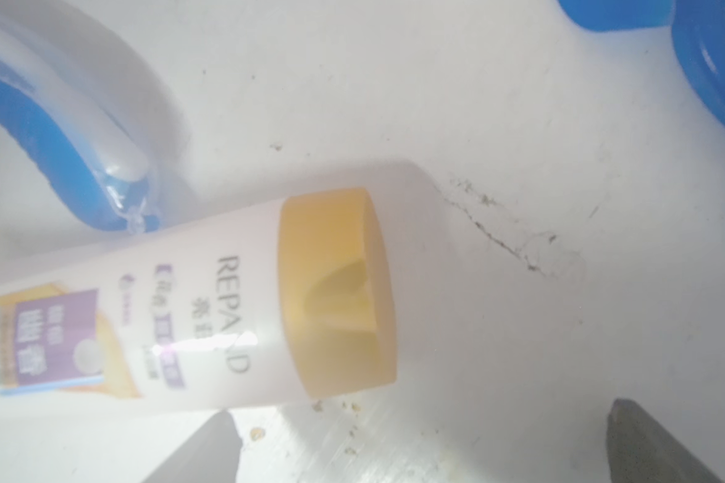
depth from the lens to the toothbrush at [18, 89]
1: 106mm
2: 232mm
1
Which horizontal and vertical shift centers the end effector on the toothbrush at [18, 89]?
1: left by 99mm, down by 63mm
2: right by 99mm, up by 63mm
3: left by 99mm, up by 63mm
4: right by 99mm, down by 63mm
3
